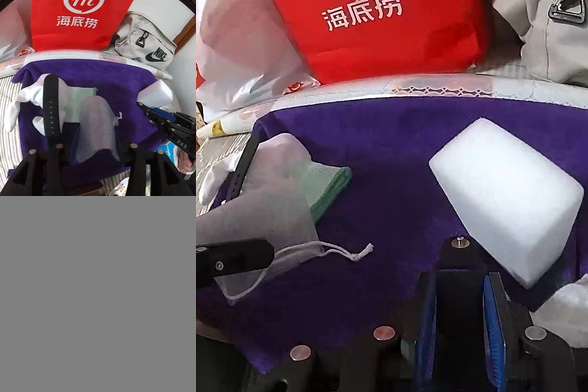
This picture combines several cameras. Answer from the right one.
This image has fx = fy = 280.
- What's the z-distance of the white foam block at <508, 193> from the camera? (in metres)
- ~0.079 m
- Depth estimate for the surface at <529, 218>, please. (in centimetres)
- ~7.3 cm
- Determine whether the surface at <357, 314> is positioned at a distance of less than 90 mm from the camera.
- No
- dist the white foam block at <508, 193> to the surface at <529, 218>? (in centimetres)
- ~1.1 cm
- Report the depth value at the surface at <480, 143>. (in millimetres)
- ~92 mm
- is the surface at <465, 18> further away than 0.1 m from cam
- Yes
